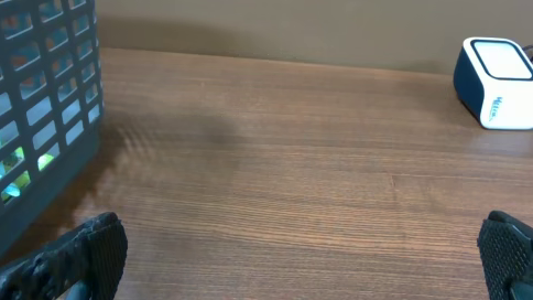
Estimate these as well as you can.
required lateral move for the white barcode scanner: Right
